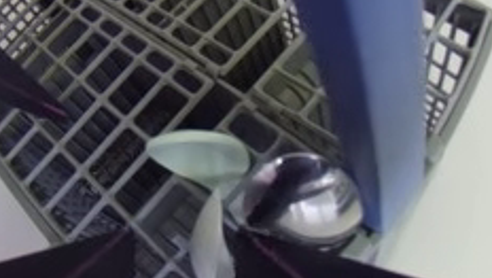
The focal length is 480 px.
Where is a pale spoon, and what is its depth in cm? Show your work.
Position in the image: (206, 160)
Endpoints: (161, 136), (247, 174)
Apparent size = √((247 - 161)² + (174 - 136)²) = 94 px
True size ≈ 2.6 cm
Distance = focal length · true size / apparent size = 480 · 2.6 / 94 = 13.3 cm
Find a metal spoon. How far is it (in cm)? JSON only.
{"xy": [300, 200], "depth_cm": 11.8}
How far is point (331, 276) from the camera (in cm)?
7.0
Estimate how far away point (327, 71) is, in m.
0.069
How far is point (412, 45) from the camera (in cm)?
6.8
